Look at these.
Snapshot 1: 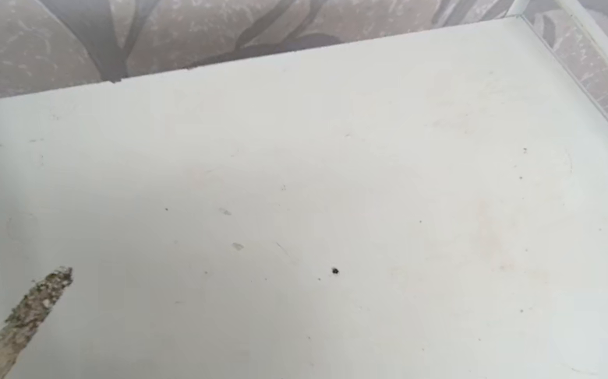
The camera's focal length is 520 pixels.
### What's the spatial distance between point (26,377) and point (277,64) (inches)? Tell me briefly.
Straight line: 6.2 inches.

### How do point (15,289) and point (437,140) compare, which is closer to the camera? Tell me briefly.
It looks like point (15,289) is nearer.

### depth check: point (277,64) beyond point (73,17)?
No.

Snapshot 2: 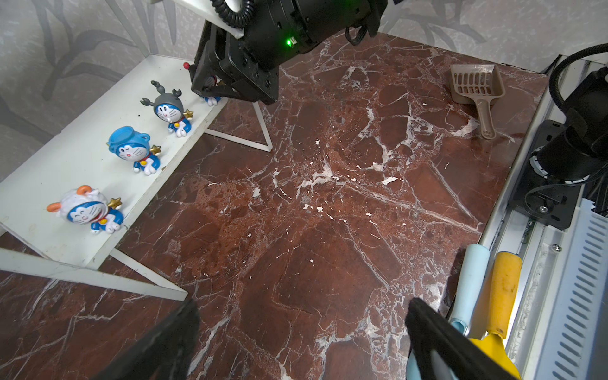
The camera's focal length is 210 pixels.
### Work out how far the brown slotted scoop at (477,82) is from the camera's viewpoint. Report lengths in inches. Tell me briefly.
I'd say 17.7 inches.

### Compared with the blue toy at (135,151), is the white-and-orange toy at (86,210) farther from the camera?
No.

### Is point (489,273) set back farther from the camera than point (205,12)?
Yes.

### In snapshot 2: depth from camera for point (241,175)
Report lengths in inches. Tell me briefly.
I'd estimate 16.8 inches.

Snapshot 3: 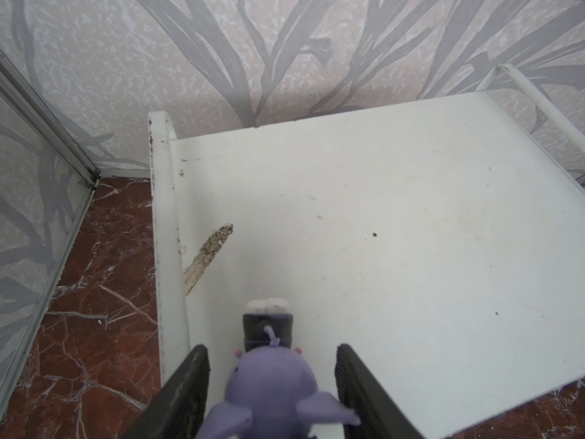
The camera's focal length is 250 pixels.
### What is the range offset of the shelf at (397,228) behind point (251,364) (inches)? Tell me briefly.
About 3.0 inches further away.

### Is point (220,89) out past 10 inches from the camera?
Yes.

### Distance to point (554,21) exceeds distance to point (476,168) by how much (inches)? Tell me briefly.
Around 6.9 inches, I think.

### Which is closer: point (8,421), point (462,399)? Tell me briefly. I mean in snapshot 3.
It's point (462,399).

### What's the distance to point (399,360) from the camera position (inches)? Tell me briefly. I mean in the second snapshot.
Its depth is about 10.3 inches.

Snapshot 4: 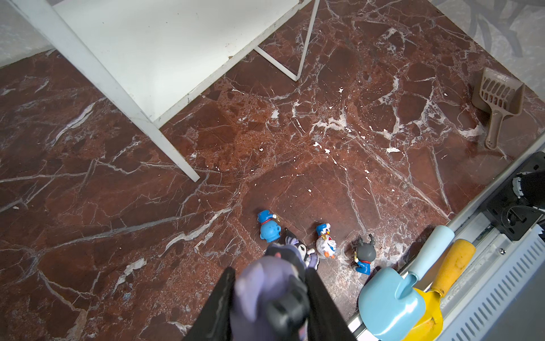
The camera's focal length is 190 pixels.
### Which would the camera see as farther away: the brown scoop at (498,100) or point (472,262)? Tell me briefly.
It would be the brown scoop at (498,100).

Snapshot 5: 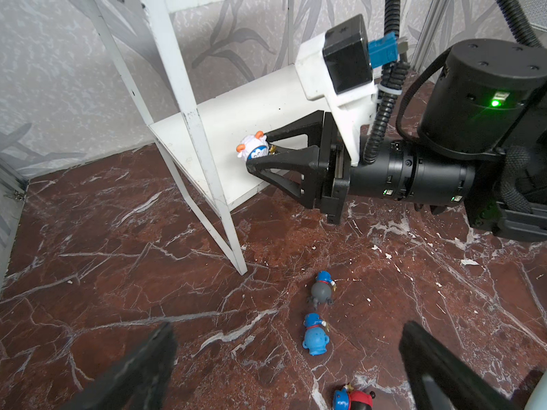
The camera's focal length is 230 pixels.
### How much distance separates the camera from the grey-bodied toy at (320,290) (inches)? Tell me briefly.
The grey-bodied toy at (320,290) sits about 13.2 inches away.

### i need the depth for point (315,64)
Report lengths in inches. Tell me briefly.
5.7 inches.

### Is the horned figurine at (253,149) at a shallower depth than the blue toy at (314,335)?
Yes.

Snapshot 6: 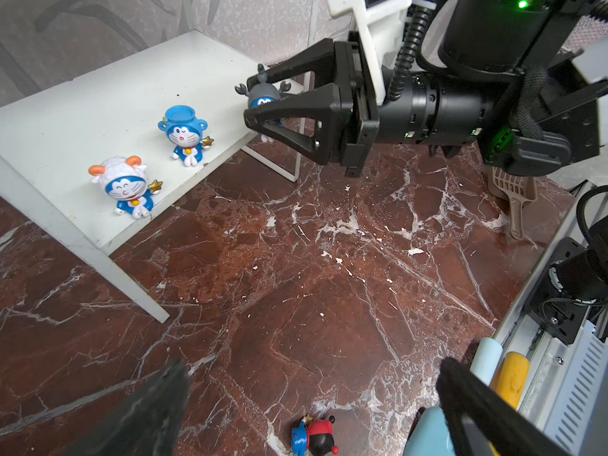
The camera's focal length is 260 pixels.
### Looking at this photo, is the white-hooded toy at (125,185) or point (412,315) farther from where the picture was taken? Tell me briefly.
It would be point (412,315).

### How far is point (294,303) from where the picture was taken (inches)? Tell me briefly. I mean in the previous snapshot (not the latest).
I'd say 13.9 inches.

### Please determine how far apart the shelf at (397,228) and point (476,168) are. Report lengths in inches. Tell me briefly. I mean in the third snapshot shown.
Estimated: 3.5 inches.

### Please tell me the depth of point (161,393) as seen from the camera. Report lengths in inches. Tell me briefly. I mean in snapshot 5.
Around 3.5 inches.

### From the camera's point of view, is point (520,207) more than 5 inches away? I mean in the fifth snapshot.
Yes.

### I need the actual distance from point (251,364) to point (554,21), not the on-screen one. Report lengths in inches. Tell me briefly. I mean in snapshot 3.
Best guess: 22.2 inches.

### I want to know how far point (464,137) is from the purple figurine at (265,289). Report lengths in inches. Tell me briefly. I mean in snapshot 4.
21.1 inches or so.

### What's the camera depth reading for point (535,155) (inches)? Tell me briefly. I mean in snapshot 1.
It's about 9.7 inches away.

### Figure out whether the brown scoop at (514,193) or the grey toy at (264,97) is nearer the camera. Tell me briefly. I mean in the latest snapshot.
The grey toy, I think.

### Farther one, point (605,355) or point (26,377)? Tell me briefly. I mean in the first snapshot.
Point (605,355), I'd say.

